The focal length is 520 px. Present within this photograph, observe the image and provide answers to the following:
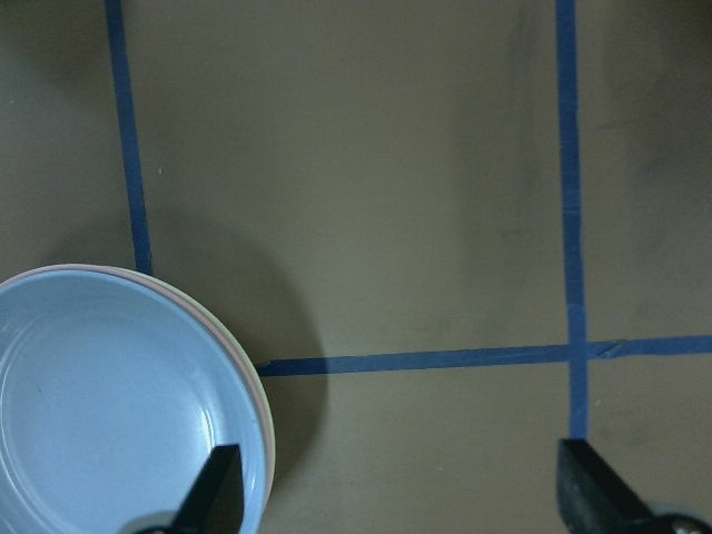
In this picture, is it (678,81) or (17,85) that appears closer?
(678,81)

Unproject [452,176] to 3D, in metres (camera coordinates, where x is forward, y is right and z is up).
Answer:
(0.280, 0.051, 0.049)

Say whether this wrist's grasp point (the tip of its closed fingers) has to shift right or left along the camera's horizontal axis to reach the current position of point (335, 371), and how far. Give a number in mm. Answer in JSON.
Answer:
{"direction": "left", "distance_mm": 25}

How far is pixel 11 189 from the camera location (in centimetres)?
31.0

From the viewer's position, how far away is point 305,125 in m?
0.286

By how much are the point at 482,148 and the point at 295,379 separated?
0.551ft

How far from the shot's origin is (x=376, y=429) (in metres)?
0.302

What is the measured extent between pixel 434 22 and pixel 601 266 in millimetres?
157

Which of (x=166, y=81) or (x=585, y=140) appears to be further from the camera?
(x=166, y=81)

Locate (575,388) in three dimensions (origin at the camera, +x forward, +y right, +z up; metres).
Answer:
(0.286, 0.120, -0.067)

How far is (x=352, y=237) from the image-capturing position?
290mm

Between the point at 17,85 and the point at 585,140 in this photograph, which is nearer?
the point at 585,140

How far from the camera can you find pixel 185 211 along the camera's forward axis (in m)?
0.299

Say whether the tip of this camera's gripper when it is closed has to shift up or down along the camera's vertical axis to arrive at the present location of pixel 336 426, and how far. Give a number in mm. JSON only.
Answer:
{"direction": "down", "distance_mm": 36}

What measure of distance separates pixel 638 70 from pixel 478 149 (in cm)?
8.8

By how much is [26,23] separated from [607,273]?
35.7cm

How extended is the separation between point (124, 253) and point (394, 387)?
178mm

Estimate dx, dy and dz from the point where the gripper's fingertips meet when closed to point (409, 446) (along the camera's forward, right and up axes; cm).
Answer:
(14.1, 1.8, -4.7)

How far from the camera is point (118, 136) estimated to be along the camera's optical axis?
299mm

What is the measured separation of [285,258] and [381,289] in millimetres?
57

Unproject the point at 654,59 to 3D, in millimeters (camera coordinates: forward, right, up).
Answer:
(262, 151, 106)

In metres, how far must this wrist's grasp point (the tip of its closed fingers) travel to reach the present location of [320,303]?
0.145

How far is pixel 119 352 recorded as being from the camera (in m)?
0.304

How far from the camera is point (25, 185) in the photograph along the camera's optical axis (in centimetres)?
30.9

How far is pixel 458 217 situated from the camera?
283mm
